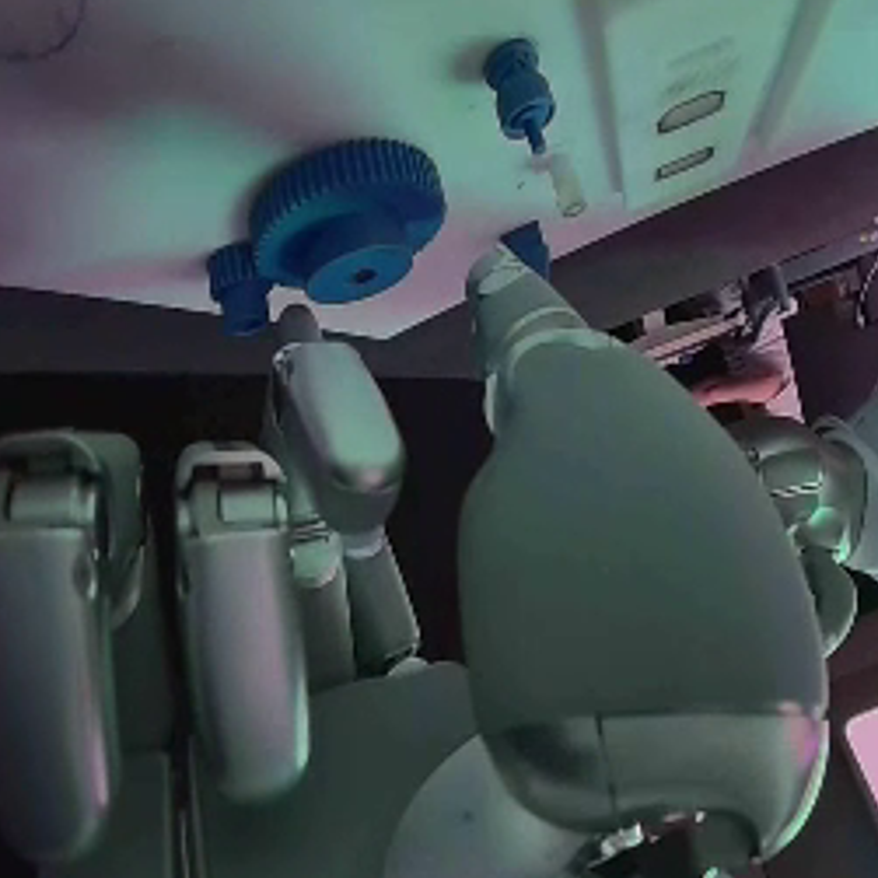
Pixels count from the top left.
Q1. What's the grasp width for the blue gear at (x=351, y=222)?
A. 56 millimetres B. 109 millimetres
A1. A. 56 millimetres

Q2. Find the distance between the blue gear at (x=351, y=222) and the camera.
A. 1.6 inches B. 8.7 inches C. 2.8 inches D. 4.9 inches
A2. D. 4.9 inches

